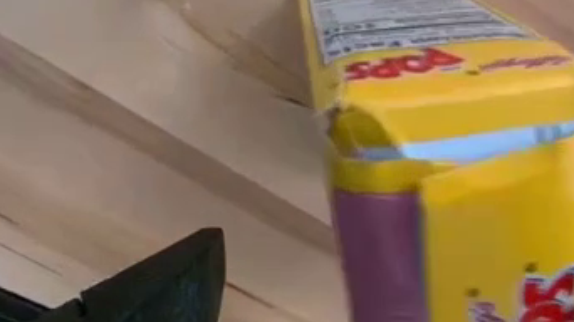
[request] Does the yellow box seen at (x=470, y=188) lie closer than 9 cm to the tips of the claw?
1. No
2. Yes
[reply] 2
